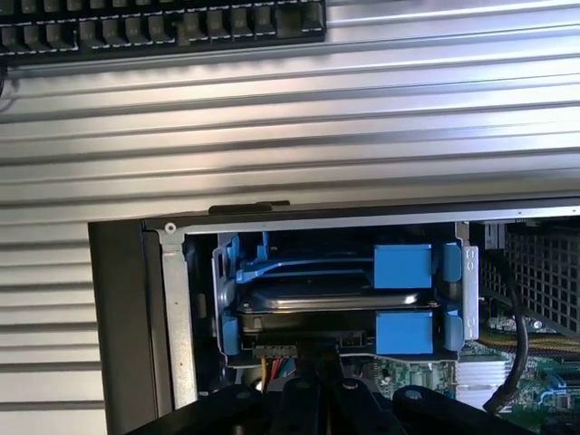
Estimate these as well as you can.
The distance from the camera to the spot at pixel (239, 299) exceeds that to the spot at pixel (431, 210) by 1.5 in.
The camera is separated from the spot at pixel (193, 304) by 6.4 in.
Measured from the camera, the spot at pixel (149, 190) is 13.2 in away.
